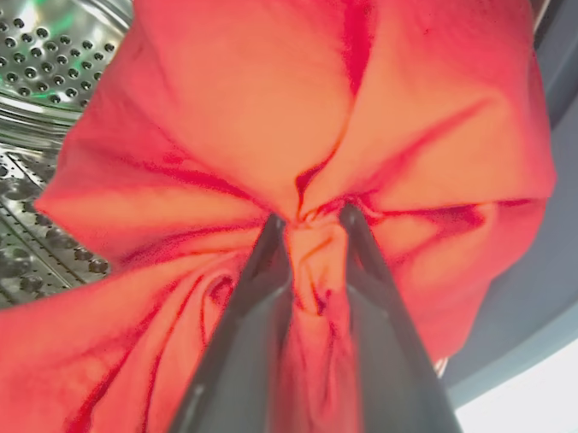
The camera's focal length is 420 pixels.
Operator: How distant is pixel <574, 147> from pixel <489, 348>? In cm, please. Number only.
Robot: 8.3
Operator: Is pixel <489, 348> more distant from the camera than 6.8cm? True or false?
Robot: True
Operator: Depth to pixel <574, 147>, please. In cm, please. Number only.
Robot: 14.3
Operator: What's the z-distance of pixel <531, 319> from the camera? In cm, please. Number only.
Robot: 15.1
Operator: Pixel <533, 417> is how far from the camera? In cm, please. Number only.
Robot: 21.8
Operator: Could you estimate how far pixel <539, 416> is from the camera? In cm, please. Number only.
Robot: 21.7
